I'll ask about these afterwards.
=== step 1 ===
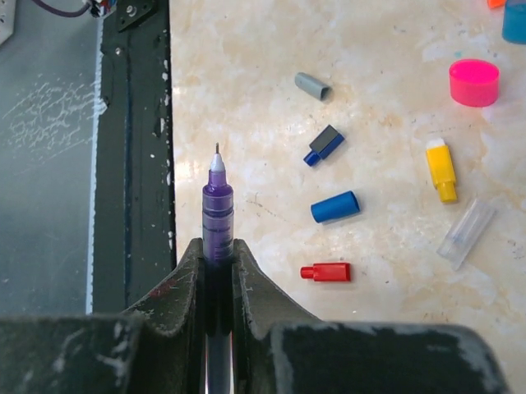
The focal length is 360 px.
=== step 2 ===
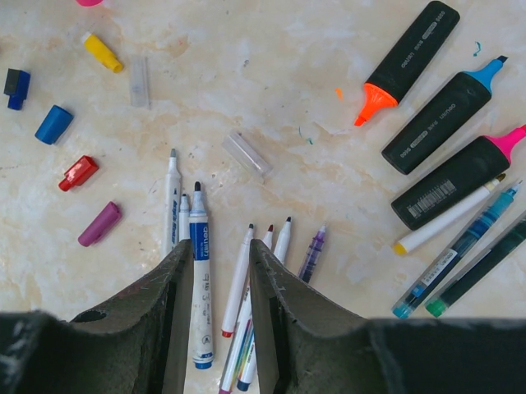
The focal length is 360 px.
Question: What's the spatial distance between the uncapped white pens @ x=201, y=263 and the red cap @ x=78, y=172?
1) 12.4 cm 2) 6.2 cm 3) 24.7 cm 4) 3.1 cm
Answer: 1

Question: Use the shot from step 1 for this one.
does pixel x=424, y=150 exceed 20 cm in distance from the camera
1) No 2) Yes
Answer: 2

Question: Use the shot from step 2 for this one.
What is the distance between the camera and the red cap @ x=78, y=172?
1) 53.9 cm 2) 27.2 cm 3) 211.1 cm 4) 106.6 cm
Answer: 2

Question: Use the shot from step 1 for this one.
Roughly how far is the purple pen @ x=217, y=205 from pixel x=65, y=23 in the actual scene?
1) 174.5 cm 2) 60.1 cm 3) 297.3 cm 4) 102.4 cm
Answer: 2

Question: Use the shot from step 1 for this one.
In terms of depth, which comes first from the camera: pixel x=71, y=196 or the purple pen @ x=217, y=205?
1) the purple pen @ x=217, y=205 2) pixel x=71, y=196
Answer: 1

